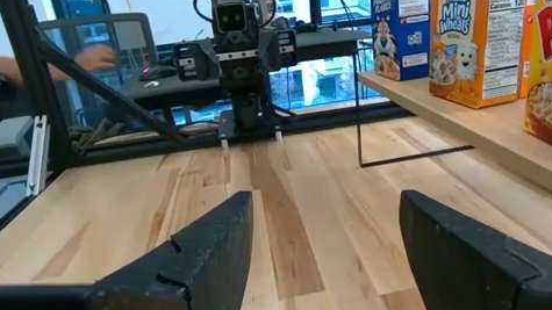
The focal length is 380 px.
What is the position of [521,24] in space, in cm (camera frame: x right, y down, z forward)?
(20.1, -10.7, 29.3)

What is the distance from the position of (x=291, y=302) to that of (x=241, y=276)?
0.885ft

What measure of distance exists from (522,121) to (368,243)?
199 mm

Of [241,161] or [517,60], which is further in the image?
[241,161]

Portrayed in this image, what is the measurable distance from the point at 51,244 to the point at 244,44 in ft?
1.233

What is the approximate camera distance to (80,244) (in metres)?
0.484

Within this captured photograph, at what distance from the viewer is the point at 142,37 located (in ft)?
5.478

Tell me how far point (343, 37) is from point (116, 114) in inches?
27.38

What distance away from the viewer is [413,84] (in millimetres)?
426

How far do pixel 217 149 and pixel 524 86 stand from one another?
1.789ft

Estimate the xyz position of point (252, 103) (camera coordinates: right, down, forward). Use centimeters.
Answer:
(-4.5, -10.2, 74.6)

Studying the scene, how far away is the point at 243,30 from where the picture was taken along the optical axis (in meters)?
0.571

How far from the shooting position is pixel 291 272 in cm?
37.9

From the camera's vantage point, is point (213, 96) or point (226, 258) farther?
point (213, 96)

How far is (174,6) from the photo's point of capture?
9.660 ft

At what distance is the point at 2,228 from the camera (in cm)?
55.7

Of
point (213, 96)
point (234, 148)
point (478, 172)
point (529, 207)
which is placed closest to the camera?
point (529, 207)

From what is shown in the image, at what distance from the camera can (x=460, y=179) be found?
0.509 m

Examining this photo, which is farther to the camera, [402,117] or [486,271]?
[402,117]

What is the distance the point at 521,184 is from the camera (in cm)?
47.5

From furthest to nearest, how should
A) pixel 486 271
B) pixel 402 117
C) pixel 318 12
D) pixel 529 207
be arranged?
pixel 318 12
pixel 402 117
pixel 529 207
pixel 486 271

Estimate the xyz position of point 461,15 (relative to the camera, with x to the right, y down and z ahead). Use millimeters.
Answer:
(157, -118, 305)

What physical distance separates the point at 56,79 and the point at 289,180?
1.641 ft
